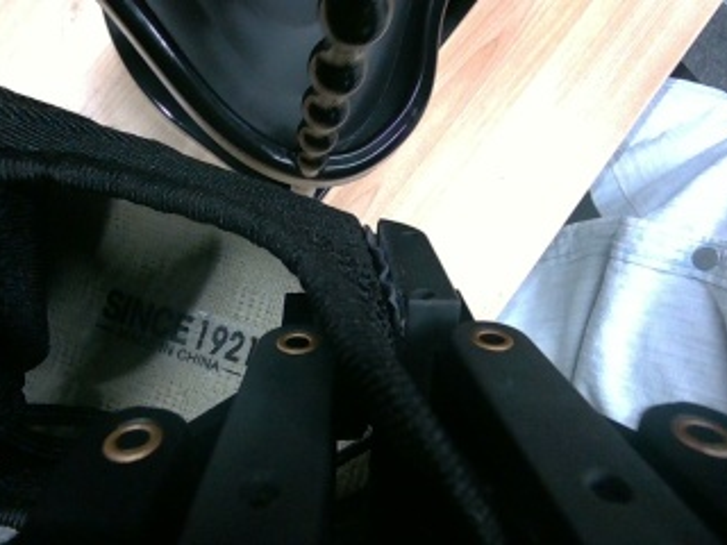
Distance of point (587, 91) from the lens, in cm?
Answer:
About 37.7 cm.
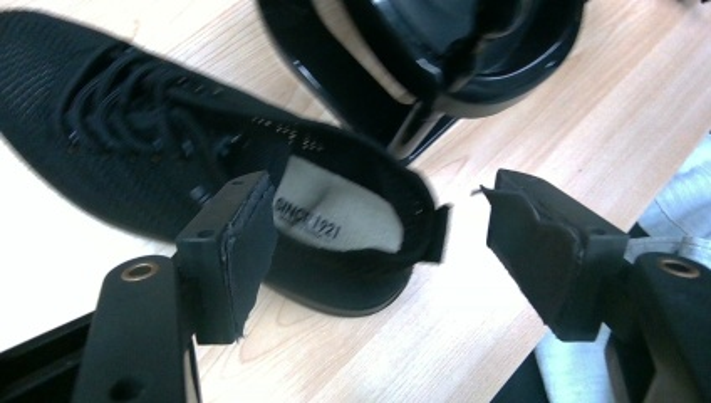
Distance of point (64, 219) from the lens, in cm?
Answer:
About 22.2 cm.
